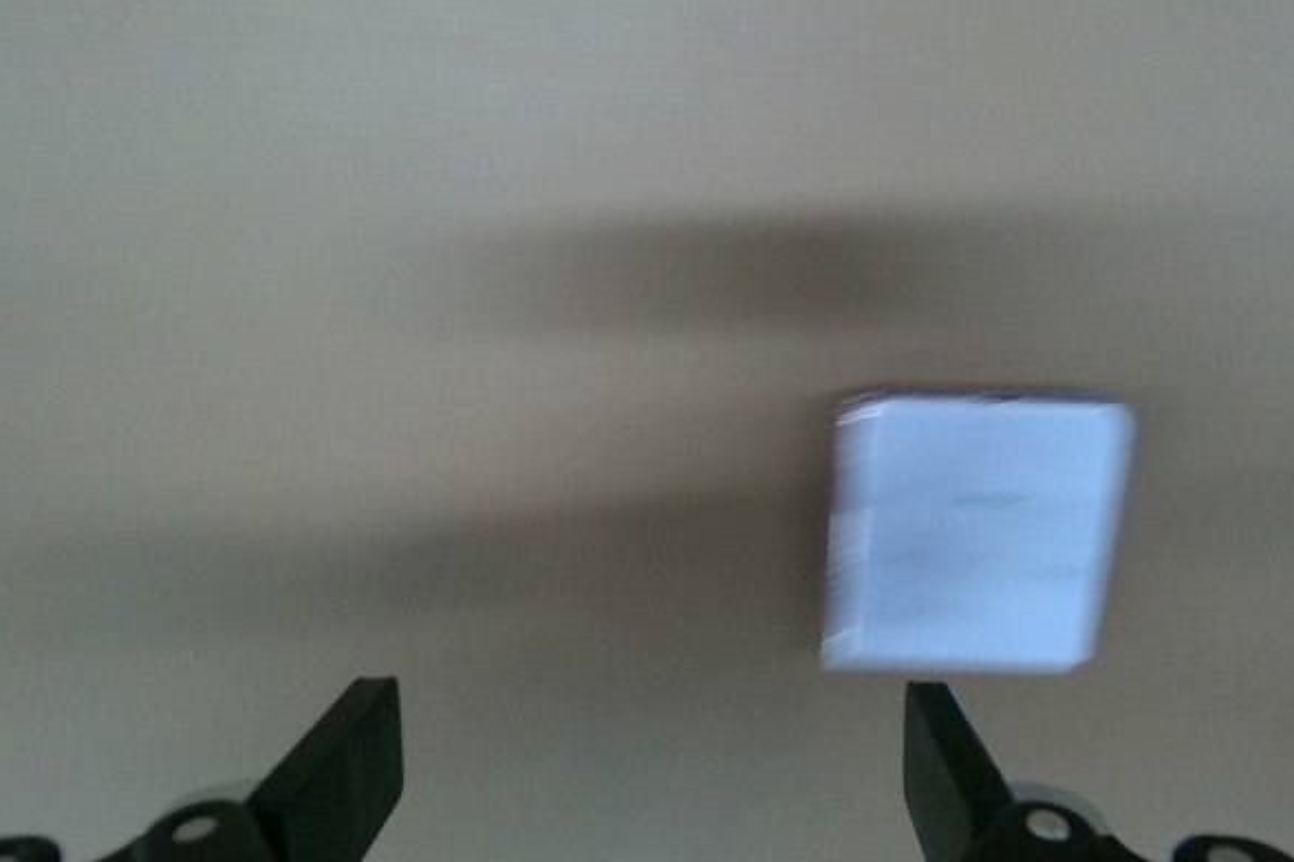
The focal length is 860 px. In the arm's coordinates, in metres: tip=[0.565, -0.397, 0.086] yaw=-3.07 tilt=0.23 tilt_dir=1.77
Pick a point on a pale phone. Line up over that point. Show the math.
Pale phone: pixel (975, 532)
Spot straight below the gripper: (662, 495)
Offset right in the picture ≈ 0.088 m
Offset up in the picture ≈ -0.007 m
Picture right, in the arm's axes = (cos(yaw), sin(yaw)) = (cos(-3.07), sin(-3.07)) = (-0.997, -0.072)
Picture up, in the arm's axes = (-sin(yaw), cos(yaw)) = (0.072, -0.997)
Move = offset right * picture right + offset up * picture up = 0.088 * (-0.997, -0.072) + (-0.007) * (0.072, -0.997) = (-0.088, 0.001) m
New position = tip + move = (0.565, -0.397) + (-0.088, 0.001) = (0.477, -0.396) m
Length of the move = sqrt((-0.088)^2 + 0.001^2) = 0.088 m
Already lined up (within 0.02 m)? 0.088 >= 0.02, so no
